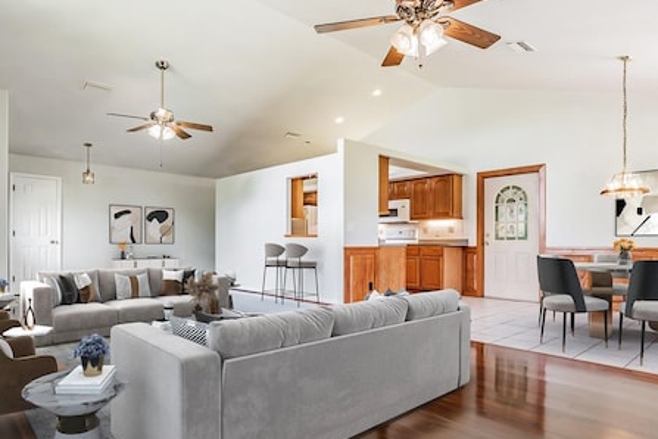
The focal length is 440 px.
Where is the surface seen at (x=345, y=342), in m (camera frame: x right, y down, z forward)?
(0.09, 0.68, 2.36)

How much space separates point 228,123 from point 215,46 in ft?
7.59

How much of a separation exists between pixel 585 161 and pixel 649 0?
3999 millimetres

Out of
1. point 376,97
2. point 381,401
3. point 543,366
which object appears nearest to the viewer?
point 381,401

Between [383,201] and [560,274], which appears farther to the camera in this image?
[383,201]

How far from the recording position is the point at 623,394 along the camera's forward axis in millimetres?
3078

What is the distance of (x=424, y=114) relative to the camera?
9.18 meters

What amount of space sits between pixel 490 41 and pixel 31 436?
3925mm

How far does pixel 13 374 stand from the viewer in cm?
236

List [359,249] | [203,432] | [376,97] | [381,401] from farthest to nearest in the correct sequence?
[376,97]
[359,249]
[381,401]
[203,432]

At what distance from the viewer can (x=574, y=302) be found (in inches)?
174

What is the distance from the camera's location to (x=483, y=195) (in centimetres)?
827

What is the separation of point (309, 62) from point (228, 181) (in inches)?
148

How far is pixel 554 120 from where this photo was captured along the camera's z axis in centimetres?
734

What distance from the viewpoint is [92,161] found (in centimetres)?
951

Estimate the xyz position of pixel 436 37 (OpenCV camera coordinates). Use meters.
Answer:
(0.70, -1.17, 2.89)

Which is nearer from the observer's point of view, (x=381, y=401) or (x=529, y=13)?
(x=381, y=401)

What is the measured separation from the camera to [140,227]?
34.0 feet

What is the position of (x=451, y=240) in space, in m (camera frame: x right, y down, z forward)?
(2.47, 0.45, 8.72)

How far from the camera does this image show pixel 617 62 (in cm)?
493

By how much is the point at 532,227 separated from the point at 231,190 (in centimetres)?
615

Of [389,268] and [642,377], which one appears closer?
[642,377]

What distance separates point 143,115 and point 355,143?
12.1 ft
